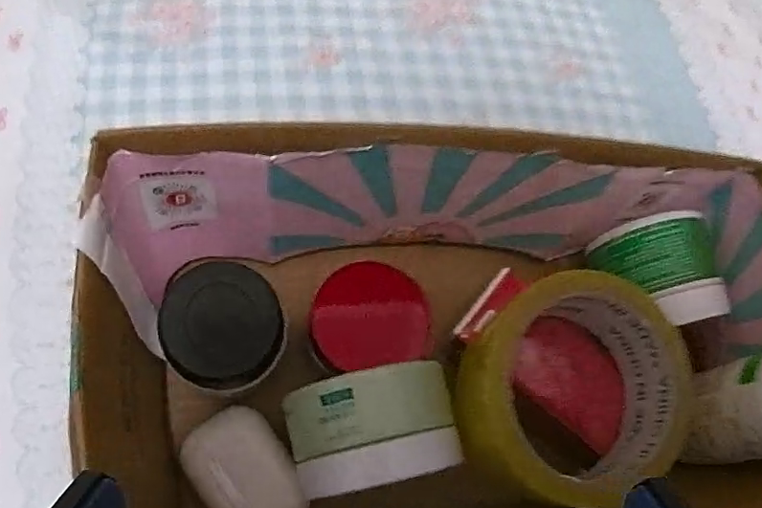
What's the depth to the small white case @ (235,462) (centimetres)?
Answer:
23.5 centimetres
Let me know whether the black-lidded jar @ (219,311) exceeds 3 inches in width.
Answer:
No
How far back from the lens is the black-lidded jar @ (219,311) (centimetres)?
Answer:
23.1 centimetres
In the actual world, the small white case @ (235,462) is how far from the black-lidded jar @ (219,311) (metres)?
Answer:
0.063 metres
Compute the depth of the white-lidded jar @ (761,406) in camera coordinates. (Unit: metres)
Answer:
0.210 metres
